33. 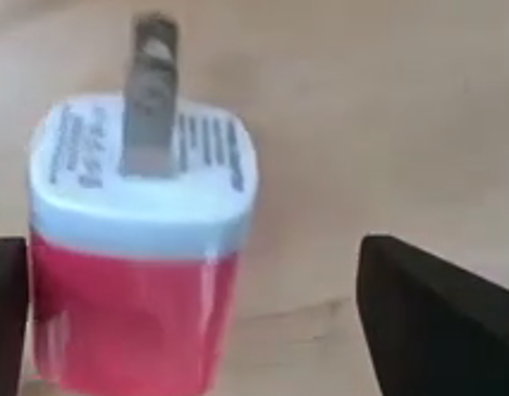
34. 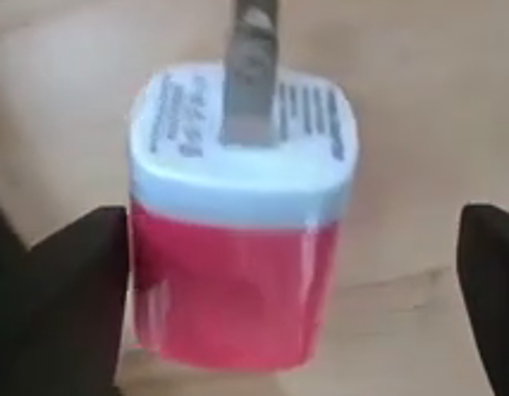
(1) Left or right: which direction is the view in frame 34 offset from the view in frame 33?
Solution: Left.
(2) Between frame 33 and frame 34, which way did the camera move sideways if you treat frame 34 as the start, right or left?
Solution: Right.
